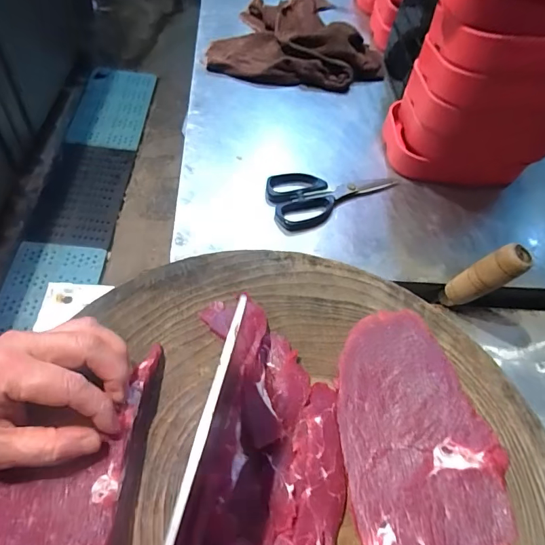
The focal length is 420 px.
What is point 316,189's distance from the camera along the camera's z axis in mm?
541

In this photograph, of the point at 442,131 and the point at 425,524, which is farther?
the point at 442,131

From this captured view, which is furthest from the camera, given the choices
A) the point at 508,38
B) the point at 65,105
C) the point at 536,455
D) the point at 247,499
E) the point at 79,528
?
the point at 65,105

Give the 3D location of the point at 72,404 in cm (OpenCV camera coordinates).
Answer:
(-11.6, 7.6, 23.0)

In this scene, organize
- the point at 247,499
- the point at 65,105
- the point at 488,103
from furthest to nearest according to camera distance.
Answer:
the point at 65,105 > the point at 488,103 > the point at 247,499

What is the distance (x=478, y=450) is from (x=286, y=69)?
1.907 ft

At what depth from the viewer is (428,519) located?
0.246 metres

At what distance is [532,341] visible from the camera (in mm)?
499

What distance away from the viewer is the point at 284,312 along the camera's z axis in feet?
1.147

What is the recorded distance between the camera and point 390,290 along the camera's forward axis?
0.373 metres

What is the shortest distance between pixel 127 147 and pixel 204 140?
1.163 metres

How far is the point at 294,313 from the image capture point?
1.149ft

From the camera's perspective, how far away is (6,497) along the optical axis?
23.2cm

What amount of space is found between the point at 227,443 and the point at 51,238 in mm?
1284

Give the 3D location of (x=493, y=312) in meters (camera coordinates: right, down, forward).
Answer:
(0.251, 0.047, 0.509)

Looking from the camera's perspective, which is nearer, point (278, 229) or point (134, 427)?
point (134, 427)

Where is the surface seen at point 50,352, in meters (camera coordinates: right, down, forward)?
(-0.134, 0.048, 0.238)

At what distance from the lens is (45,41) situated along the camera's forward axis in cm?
143.3

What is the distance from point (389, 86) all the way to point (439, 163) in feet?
0.684

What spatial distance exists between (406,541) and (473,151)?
0.458 metres

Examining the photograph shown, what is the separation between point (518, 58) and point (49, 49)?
5.218 ft

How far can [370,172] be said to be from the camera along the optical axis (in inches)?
22.63

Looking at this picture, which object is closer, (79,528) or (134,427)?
(79,528)
